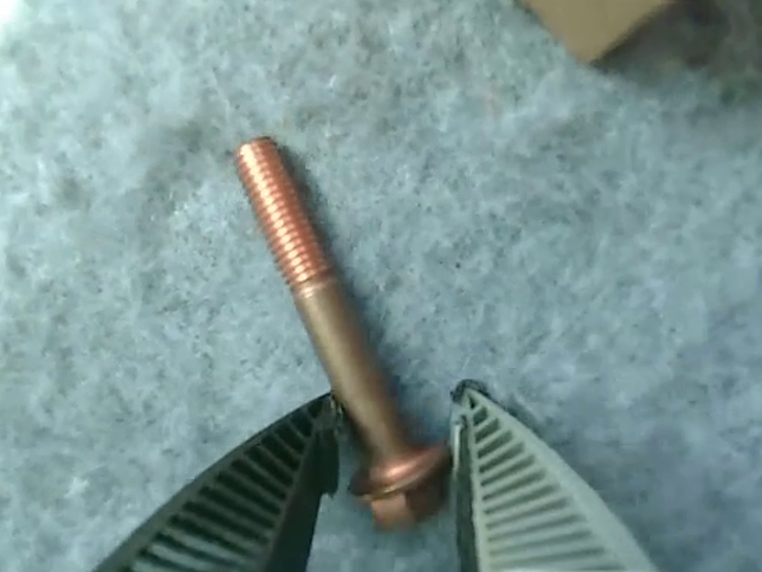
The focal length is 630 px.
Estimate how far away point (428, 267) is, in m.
0.125
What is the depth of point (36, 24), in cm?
12.4
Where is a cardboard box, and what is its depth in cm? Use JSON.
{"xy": [591, 14], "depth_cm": 10.8}
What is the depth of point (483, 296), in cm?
12.5
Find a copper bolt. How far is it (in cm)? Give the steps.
Location: (401, 485)
Edge pixels: (254, 212), (425, 515)
Size in the image = sqrt((425 - 254)**2 + (515 - 212)**2) = 348 px
Real size ~ 6.9 cm
Depth = focal length * real size / size in the image = 630 * 6.9 / 348 = 12.5 cm
